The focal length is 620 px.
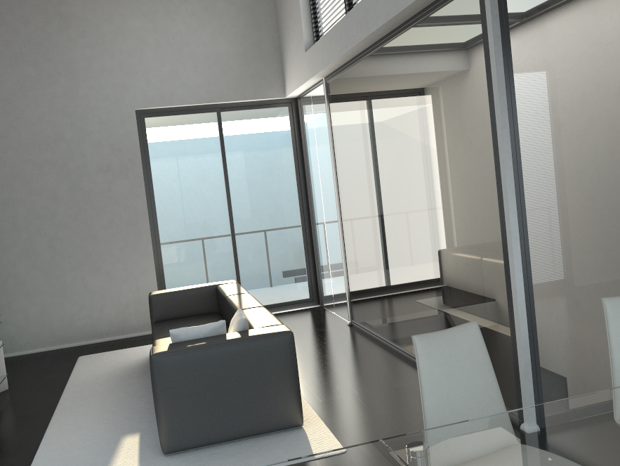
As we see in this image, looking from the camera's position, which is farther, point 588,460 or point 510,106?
point 510,106

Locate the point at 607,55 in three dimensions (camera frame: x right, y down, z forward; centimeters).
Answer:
(177, -106, 370)

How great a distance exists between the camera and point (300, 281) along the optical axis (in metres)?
8.13

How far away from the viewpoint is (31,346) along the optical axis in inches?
284

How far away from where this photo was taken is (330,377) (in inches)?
201

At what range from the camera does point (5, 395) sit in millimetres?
5633

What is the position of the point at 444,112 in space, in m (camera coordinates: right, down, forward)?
(0.90, -0.81, 4.19)

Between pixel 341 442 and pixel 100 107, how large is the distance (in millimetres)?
5145

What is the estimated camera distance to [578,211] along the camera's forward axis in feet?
12.2

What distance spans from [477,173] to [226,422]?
222 cm

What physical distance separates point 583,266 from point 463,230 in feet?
2.50

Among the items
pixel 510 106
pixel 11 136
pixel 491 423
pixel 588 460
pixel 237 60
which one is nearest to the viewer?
pixel 588 460

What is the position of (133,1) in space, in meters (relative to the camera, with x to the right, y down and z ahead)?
(-2.09, -2.75, 7.31)

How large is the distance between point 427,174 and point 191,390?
2230 mm

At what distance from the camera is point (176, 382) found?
3.86 meters

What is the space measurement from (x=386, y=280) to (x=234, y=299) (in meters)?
1.38

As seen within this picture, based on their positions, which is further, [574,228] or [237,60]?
[237,60]

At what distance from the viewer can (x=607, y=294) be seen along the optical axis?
12.4ft

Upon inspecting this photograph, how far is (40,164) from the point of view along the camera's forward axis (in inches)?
281

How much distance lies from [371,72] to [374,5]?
73 centimetres

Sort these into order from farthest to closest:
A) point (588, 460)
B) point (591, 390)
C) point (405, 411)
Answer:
point (405, 411) → point (591, 390) → point (588, 460)

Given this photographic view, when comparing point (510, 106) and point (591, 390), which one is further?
point (591, 390)

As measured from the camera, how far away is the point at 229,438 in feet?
13.1
